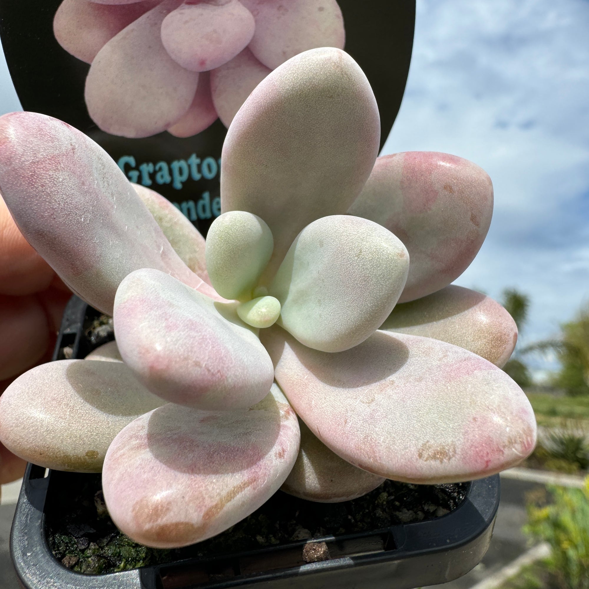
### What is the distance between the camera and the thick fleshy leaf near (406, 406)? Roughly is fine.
~0.10 metres

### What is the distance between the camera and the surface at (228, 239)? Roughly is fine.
~0.12 metres

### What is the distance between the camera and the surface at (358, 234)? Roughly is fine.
~0.11 metres

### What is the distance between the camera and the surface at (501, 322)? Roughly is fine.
~0.13 metres

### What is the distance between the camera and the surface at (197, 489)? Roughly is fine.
~0.09 metres

